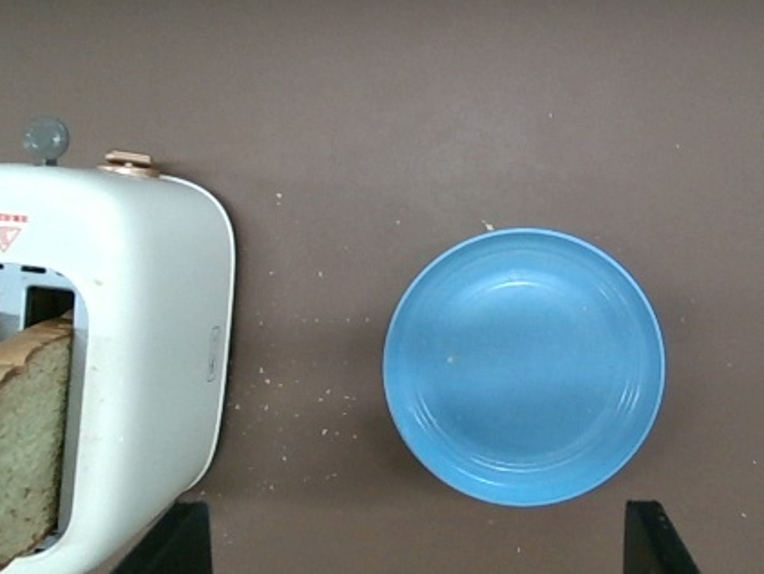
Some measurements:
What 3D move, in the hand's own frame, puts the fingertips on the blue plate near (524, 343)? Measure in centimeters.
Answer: It's 5.3 cm right, 3.6 cm down and 34.6 cm forward.
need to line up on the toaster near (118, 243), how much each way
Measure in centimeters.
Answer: Shift it 16.7 cm left and 4.9 cm up.
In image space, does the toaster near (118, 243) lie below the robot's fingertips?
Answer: No.
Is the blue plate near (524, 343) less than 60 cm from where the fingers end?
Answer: yes
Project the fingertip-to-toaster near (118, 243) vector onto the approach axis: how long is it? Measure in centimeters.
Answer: Roughly 19.7 cm ahead of the tips.
